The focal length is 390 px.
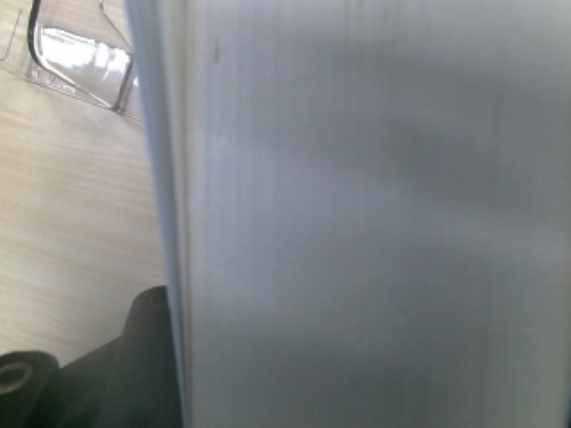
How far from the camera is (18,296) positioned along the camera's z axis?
0.292 metres

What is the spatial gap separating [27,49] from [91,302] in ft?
0.655

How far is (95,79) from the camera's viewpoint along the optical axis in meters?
0.284

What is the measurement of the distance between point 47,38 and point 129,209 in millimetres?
143

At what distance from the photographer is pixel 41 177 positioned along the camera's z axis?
287mm

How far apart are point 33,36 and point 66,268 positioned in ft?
0.585

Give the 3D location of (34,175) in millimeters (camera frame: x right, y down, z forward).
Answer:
(-193, -30, 286)

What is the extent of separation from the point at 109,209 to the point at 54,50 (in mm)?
127

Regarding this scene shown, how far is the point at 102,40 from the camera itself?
282 millimetres

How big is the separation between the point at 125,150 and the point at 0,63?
11.5 cm

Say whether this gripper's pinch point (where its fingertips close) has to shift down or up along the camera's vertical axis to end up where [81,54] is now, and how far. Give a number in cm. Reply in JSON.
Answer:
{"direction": "up", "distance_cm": 12.7}

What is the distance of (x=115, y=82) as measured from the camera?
0.936ft

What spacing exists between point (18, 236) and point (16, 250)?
0.011 meters

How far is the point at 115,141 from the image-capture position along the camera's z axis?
0.289 meters

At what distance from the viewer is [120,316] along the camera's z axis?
11.74 inches

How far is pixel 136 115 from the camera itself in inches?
11.34

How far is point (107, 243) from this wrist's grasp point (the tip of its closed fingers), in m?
0.229

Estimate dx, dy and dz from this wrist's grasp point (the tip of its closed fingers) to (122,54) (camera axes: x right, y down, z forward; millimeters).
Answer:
(-125, -127, 171)

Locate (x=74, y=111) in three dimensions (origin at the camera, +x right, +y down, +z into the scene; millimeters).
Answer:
(-161, -78, 285)

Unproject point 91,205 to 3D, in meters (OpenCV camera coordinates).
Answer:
(-0.150, -0.006, 0.291)

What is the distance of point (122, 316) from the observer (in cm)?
29.8
